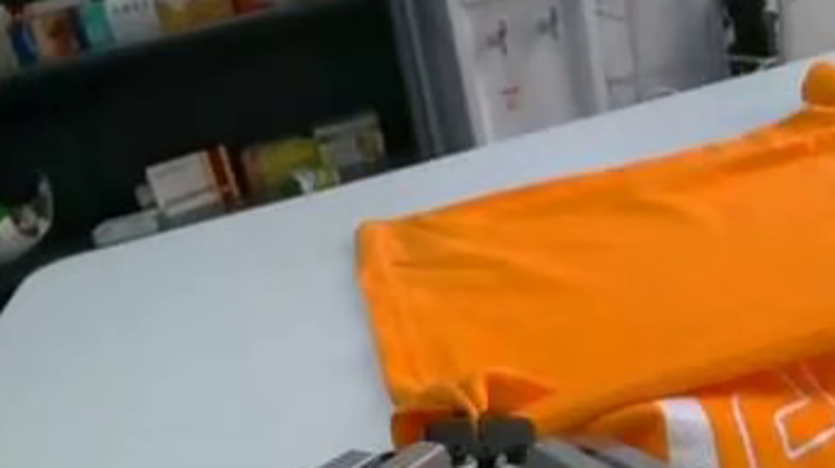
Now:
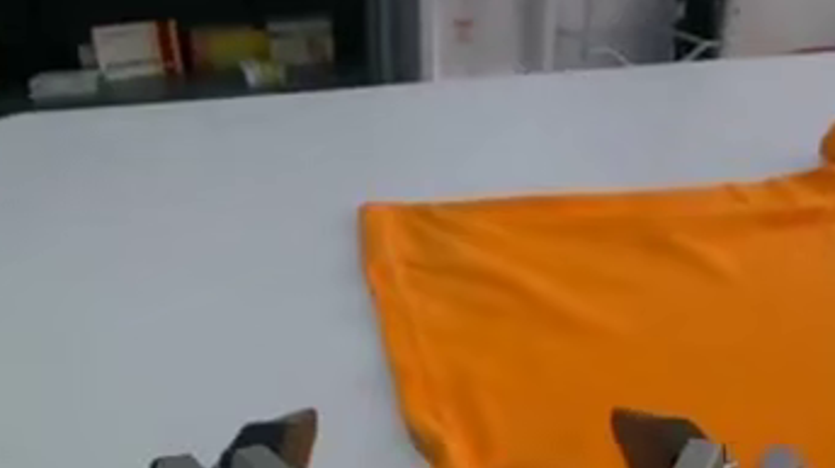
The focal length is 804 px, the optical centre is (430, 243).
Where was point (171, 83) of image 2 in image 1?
[228, 207]
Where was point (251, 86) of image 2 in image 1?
[305, 192]
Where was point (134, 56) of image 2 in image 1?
[190, 188]
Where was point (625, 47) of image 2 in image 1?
[679, 82]
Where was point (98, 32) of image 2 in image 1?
[152, 171]
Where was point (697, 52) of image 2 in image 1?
[756, 70]
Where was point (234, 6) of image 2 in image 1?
[279, 120]
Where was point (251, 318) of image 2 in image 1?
[329, 450]
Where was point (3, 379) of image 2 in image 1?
out of view
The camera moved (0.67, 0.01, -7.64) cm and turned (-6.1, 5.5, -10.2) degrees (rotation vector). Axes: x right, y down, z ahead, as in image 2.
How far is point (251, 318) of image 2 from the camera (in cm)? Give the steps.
Match in image 1: (329, 450)
Lens distortion: small
With the camera's turn undone = (329, 450) rotated by (6.1, -5.5, 10.2) degrees = (225, 336)
Shift in x = 225 - 251 = -26 px
Pixels from centre = 225 - 430 = -205 px
Depth = (focal length * move right - pixels from centre * move ahead) / shift = (804 * 0.67 - (-205) * (-7.64)) / (-26) = (538.68 - 1566.2) / (-26) = -1027.52 / (-26) = 39.5 cm
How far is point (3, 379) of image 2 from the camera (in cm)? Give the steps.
Match in image 1: out of view, so can't triangulate
Estimated depth ≈ 36.2 cm
